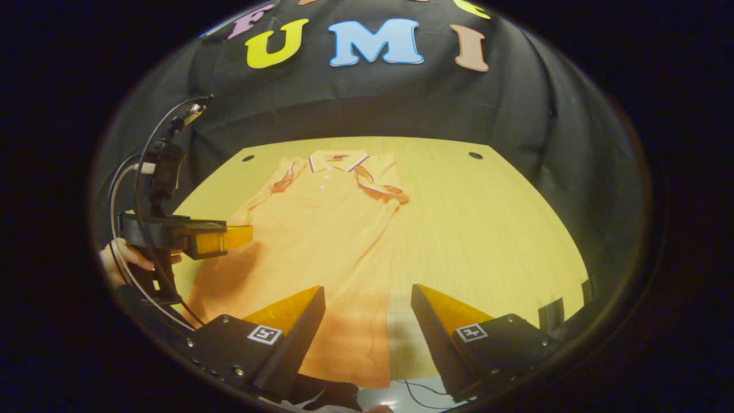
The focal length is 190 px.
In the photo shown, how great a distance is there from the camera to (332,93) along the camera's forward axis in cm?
55.9

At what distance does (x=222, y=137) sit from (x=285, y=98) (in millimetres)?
432

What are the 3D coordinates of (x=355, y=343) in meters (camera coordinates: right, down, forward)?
(-0.014, 0.175, 0.161)

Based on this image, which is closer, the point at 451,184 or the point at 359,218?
the point at 359,218

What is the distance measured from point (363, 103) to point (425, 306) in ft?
2.37

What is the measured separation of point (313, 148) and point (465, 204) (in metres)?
0.51

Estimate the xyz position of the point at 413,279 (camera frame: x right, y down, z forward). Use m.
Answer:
(0.063, 0.107, 0.231)

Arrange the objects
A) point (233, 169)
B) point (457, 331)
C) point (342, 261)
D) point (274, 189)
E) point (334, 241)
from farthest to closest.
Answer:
point (233, 169) → point (274, 189) → point (334, 241) → point (342, 261) → point (457, 331)

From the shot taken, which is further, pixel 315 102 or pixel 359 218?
pixel 315 102

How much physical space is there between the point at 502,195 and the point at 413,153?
297mm

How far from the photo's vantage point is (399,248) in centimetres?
27.1

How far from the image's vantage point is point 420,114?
1.950 feet

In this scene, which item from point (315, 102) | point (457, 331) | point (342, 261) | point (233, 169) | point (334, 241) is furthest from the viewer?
point (315, 102)

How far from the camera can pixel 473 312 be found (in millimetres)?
87

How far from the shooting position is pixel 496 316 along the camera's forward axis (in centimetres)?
16.7

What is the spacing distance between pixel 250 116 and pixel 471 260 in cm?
97.3

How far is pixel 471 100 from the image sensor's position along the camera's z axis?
51.3cm

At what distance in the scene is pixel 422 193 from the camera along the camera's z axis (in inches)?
14.70

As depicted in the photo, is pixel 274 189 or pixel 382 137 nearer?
pixel 274 189

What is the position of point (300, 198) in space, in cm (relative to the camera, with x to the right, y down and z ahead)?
(-14.1, -3.1, 36.6)

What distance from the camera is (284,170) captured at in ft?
1.39

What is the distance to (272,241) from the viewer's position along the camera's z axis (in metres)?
0.28

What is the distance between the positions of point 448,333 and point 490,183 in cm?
46.5
